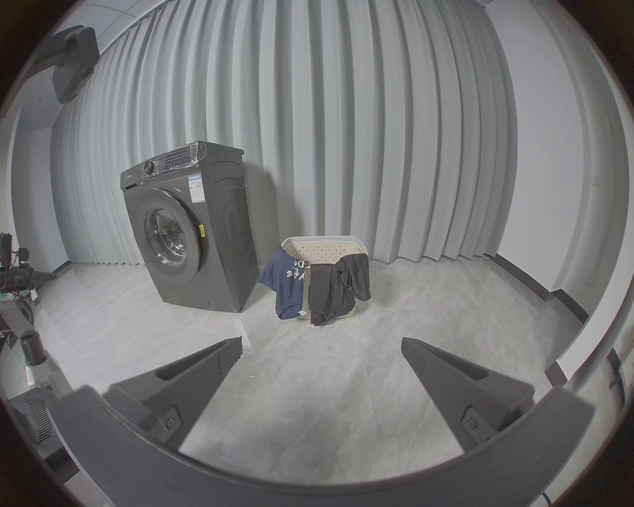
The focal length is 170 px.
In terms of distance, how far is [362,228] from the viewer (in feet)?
3.931

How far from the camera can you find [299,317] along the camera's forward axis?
0.836 metres

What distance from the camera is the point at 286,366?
603mm

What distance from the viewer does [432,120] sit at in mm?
833

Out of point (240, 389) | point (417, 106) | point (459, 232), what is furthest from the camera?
point (459, 232)

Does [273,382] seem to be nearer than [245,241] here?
Yes

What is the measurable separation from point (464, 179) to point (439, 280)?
810 mm

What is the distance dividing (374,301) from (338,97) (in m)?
1.237

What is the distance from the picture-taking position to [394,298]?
94.7cm

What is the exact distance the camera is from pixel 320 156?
3.315 feet

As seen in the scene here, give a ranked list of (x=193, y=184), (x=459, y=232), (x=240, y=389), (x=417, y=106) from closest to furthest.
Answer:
(x=240, y=389) → (x=193, y=184) → (x=417, y=106) → (x=459, y=232)

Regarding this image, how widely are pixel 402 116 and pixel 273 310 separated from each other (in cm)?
141.8

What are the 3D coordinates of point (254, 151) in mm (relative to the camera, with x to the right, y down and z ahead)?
(-409, -665, 989)

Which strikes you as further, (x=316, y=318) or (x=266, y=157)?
(x=266, y=157)

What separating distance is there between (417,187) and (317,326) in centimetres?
113.8

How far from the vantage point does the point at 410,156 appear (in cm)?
100.9

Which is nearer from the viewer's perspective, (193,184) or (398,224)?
(193,184)

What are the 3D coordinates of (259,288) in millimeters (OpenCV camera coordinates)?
(-377, 232, 1070)

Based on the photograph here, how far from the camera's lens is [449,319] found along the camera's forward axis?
755mm

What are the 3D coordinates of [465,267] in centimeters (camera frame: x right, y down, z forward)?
(128.1, 12.8, 120.6)

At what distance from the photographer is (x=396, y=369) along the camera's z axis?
1.848 feet

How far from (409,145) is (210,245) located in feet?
4.329

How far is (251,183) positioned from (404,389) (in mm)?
1347
